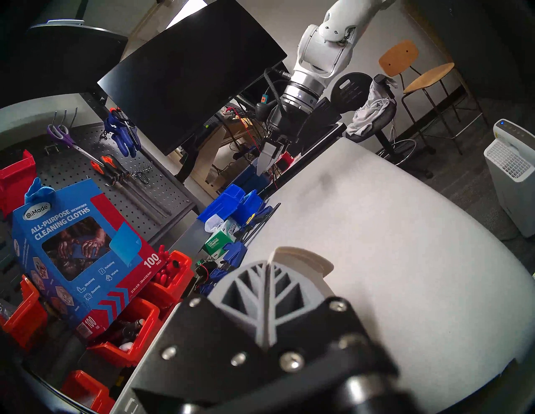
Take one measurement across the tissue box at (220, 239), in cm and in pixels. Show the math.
Real span ≈ 15.7 cm
Edge pixels: (208, 253), (236, 223)
Span in the image = √((236 − 208)² + (253 − 223)²) = 41 px
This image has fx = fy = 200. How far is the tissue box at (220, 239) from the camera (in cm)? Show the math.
Distance from the camera = focal length × real span / span in the image = 200 × 15.7 / 41 = 76.6 cm
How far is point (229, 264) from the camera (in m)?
0.521
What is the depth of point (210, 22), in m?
0.633
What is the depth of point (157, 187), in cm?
76.5
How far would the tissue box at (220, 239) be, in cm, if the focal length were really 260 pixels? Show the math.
Distance from the camera = focal length × real span / span in the image = 260 × 15.7 / 41 = 99.6 cm
